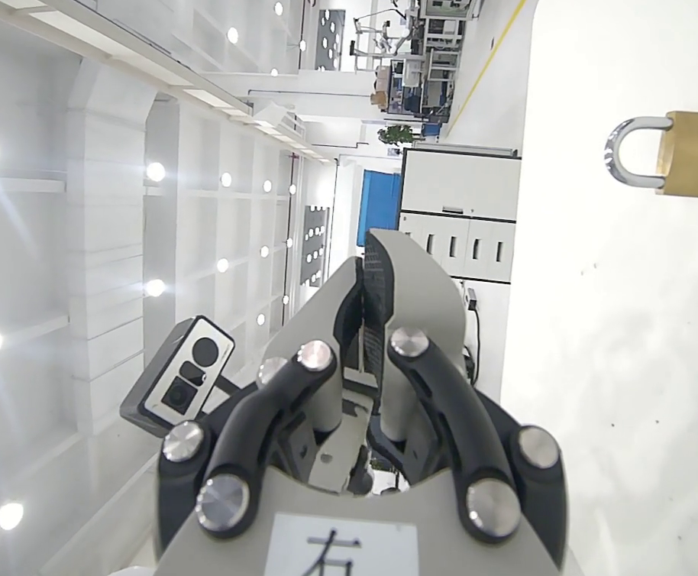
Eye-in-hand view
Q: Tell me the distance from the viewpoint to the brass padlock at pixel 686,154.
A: Roughly 6.9 inches.
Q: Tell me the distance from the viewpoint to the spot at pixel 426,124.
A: Roughly 205.5 inches.
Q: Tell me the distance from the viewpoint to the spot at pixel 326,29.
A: Roughly 220.4 inches.
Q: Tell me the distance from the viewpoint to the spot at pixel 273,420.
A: Roughly 3.0 inches.
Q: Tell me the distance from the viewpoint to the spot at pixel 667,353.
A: Roughly 8.6 inches.
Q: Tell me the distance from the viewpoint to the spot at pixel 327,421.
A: Roughly 3.7 inches.
